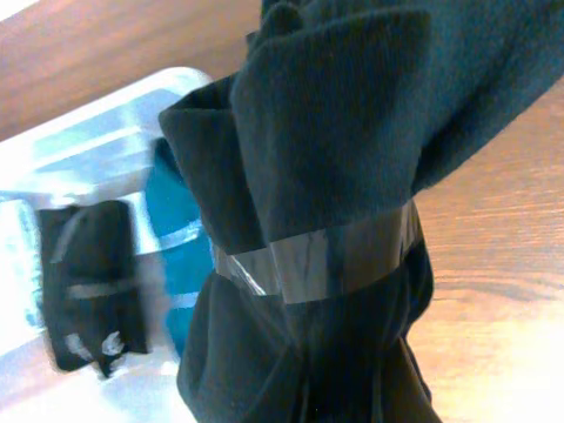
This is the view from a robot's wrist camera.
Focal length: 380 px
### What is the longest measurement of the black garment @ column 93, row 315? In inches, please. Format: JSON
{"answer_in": 7.2}

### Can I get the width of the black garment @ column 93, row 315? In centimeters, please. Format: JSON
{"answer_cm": 10.3}

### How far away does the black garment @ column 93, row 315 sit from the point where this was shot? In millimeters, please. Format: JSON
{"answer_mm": 393}

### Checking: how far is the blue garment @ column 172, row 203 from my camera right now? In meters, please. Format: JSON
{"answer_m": 0.332}

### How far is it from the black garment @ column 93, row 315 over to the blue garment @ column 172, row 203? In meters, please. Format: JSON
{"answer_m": 0.168}

